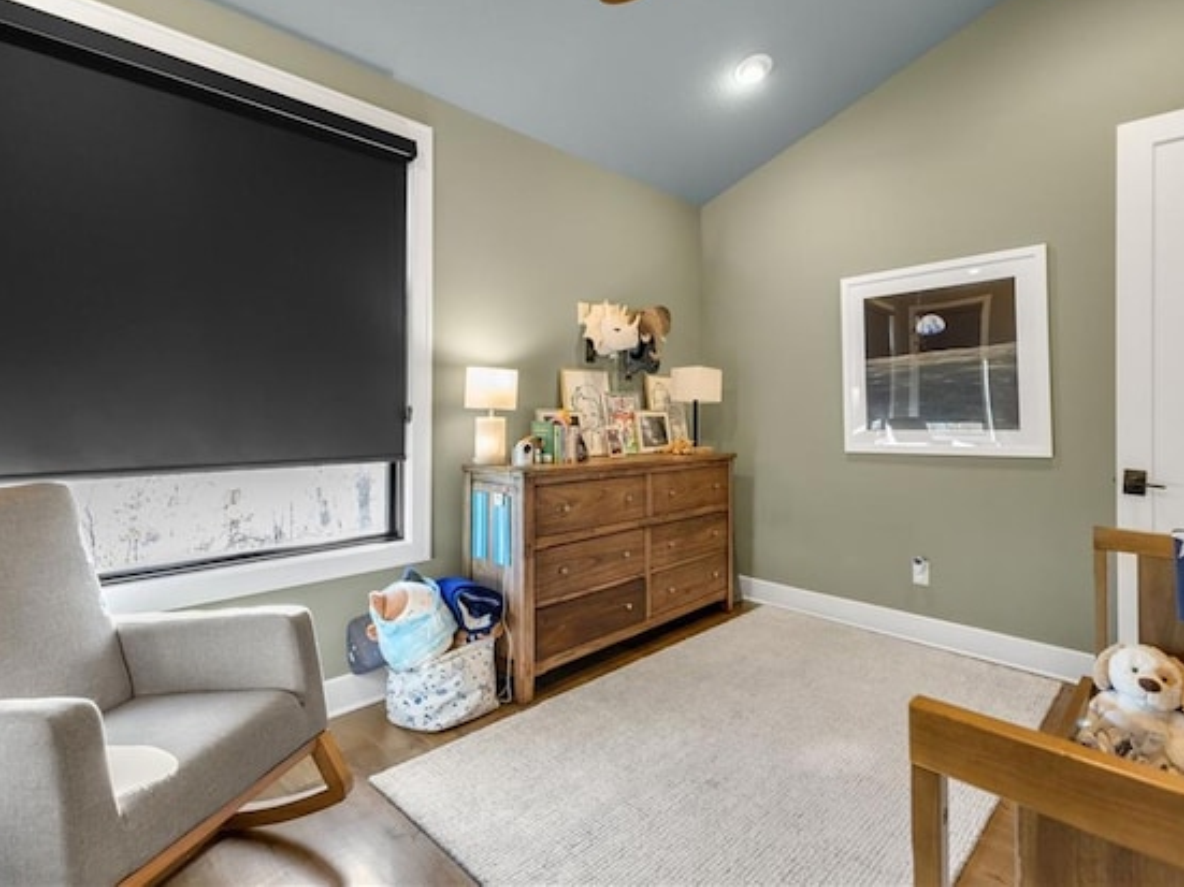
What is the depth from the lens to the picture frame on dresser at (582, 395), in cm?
318.9
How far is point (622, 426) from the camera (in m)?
3.334
